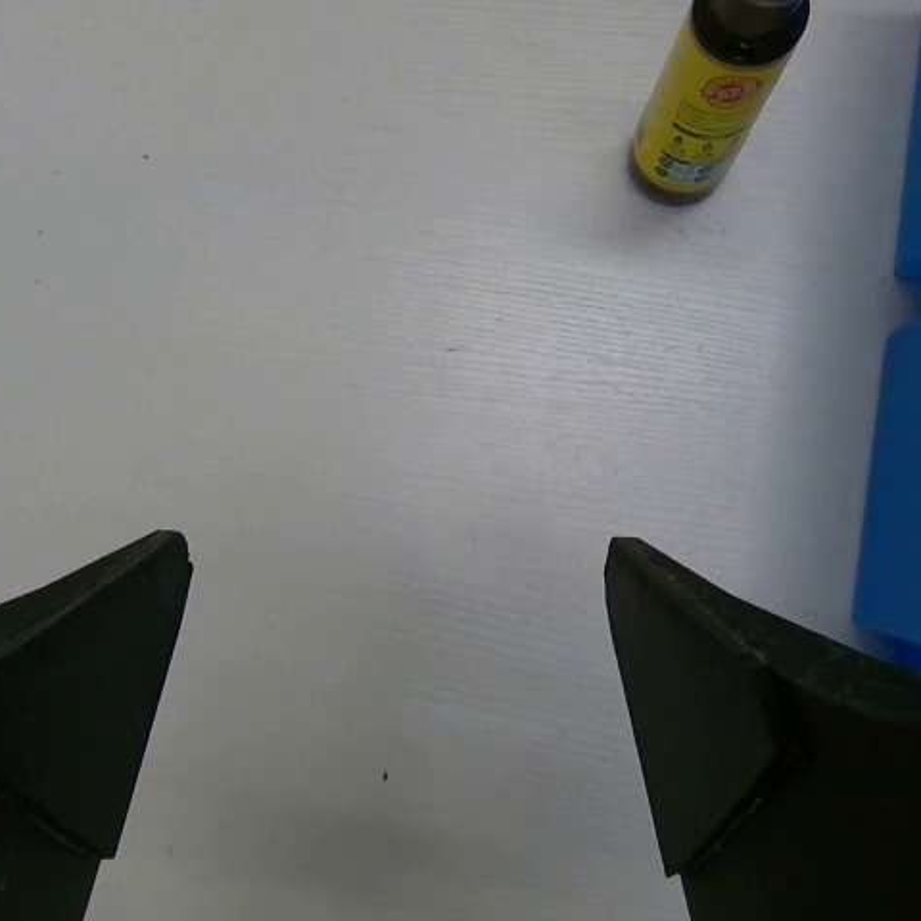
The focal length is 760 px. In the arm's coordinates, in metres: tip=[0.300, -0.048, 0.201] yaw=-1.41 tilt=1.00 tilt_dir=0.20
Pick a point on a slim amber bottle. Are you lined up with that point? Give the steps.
Slim amber bottle: pixel (733, 47)
Going straight down, the gripper lands at: (437, 553)
Gap right in the image ~ 0.100 m
Gap up in the image ~ 0.159 m
Image right, in the arm's axes = (cos(yaw), sin(yaw)) = (cos(-1.41), sin(-1.41)) = (0.160, -0.987)
Image up, in the arm's axes = (-sin(yaw), cos(yaw)) = (0.987, 0.160)
Move = gap right * image right + gap up * image up = 0.100 * (0.160, -0.987) + 0.159 * (0.987, 0.160) = (0.173, -0.073) m
Goal = tip + move = (0.300, -0.048) + (0.173, -0.073) = (0.473, -0.121) m
Distance to move = sqrt(0.173**2 + (-0.073)**2) = 0.188 m
Lined up (within 0.02 m)? 0.188 >= 0.02, so no
